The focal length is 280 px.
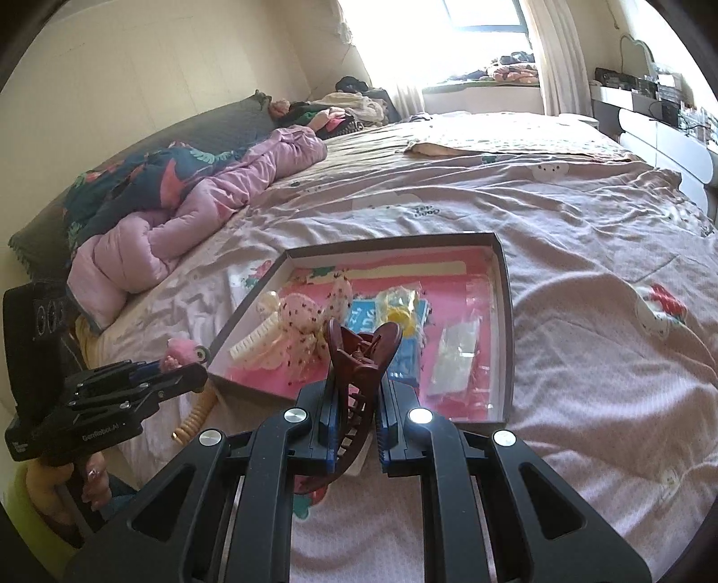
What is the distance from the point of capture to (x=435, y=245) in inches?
12.79

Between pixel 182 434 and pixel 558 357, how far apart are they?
0.362m

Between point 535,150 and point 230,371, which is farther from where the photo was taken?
point 535,150

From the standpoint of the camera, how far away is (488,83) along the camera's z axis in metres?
1.777

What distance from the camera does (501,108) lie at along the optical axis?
1.901 metres

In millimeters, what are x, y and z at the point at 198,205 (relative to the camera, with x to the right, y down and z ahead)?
(-501, -282, 739)

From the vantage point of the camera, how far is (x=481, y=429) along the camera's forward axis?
152 mm

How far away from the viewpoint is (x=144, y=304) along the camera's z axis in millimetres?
558

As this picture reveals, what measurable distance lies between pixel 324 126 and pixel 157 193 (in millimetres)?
1512

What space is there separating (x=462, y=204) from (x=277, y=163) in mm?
908

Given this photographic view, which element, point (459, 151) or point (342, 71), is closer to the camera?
point (459, 151)

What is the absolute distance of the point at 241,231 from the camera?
2.141 feet

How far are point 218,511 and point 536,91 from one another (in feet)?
9.721

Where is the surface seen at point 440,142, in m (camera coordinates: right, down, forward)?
(0.294, -0.529, 0.821)

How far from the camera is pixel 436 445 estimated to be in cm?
6.5

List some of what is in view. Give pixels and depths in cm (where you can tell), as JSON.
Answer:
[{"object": "box", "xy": [507, 314], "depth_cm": 20.7}, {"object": "pink quilt", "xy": [201, 206], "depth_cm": 74.3}, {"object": "coiled yellow hair tie", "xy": [195, 417]}]

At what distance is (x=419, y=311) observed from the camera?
0.918 feet

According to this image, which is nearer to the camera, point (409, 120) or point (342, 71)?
point (409, 120)
